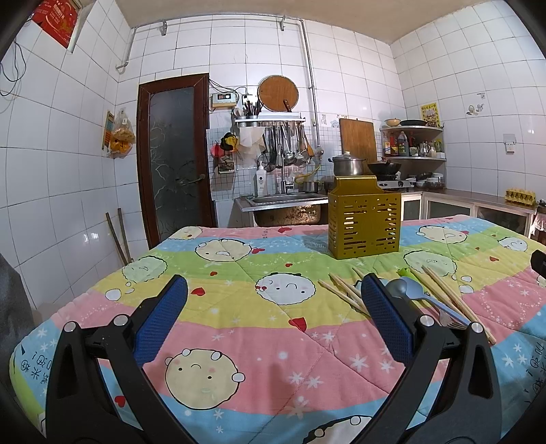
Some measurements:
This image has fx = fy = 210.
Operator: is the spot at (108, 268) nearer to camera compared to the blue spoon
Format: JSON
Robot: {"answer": false}
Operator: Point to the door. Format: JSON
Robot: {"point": [174, 161]}
